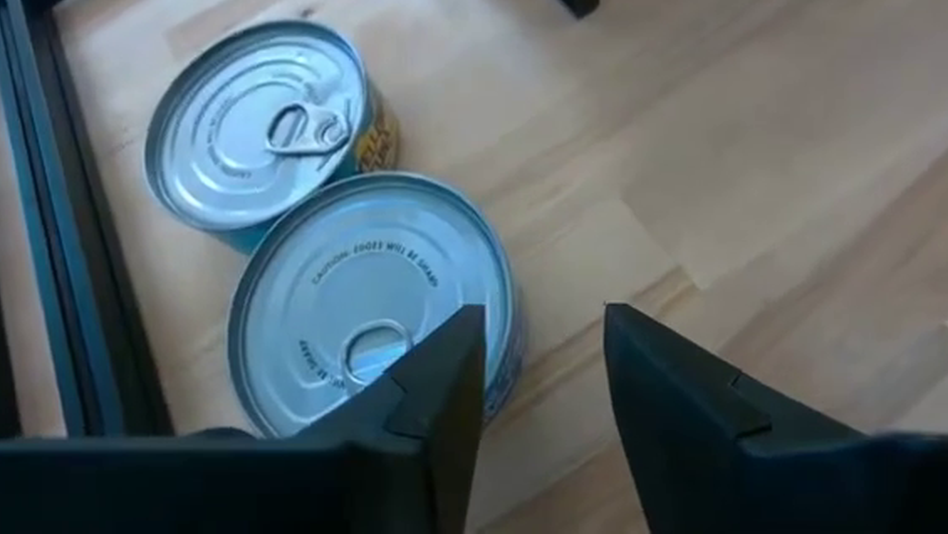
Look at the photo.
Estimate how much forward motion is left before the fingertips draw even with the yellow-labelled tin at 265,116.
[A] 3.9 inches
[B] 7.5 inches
A
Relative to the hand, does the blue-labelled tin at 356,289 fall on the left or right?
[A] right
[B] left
B
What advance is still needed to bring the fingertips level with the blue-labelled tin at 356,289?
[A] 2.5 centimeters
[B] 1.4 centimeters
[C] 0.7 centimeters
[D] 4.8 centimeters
D
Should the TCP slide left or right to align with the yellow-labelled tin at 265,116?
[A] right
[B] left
B
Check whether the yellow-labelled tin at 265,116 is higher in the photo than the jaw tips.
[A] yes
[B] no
A
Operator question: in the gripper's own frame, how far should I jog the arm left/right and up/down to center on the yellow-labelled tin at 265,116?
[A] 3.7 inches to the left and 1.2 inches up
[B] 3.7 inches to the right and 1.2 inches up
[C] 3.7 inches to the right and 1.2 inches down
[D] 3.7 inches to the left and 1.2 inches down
A
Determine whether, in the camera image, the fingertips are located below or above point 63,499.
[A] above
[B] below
A
